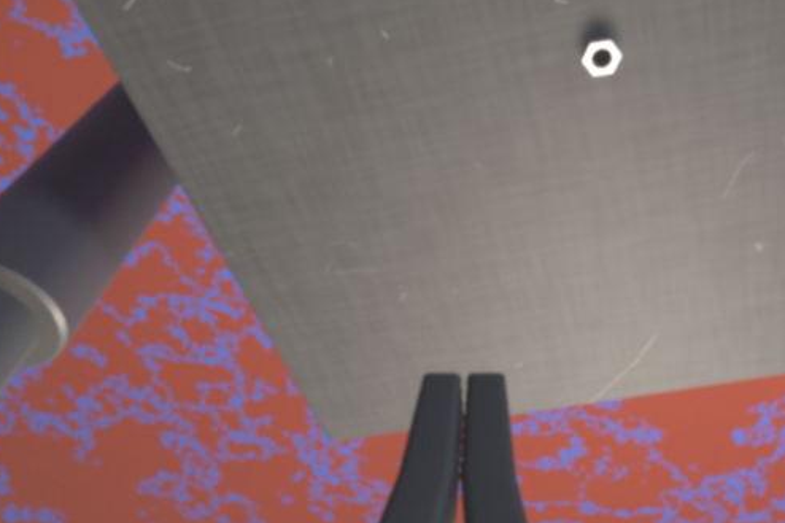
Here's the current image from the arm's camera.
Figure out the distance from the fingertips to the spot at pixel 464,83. 10.6 inches.
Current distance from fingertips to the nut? 10.5 inches.
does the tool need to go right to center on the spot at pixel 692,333 Yes.
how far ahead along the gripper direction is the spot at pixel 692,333 10.3 inches.
